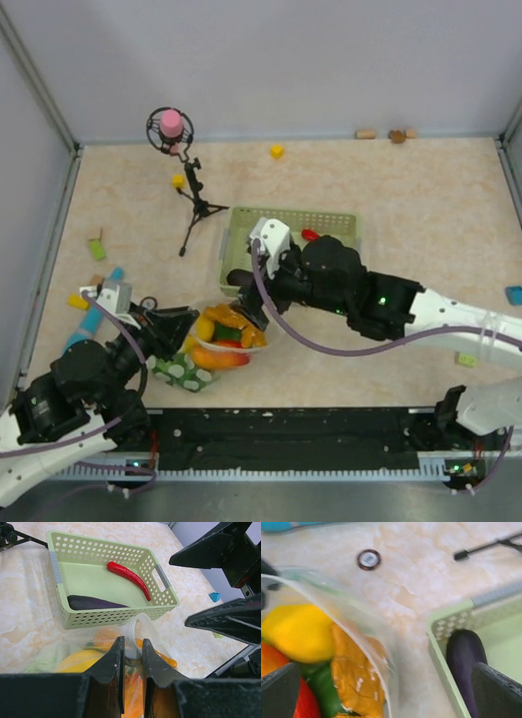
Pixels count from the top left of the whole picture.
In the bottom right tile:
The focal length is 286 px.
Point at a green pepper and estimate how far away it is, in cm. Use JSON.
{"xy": [324, 689], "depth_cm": 25.2}
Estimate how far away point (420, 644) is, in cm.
40.4
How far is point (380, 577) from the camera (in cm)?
44.5
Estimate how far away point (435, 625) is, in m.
0.338
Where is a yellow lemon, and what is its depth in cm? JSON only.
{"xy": [298, 630], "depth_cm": 23.4}
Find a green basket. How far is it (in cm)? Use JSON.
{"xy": [502, 591], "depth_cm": 33.9}
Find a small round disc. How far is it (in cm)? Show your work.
Position in the image: (368, 559)
Edge pixels: (356, 559), (380, 559)
Apparent size = 380 - 356 = 24 px
Real size ≈ 3.9 cm
Distance from the camera = focal length * real size / apparent size = 286 * 3.9 / 24 = 46.5 cm
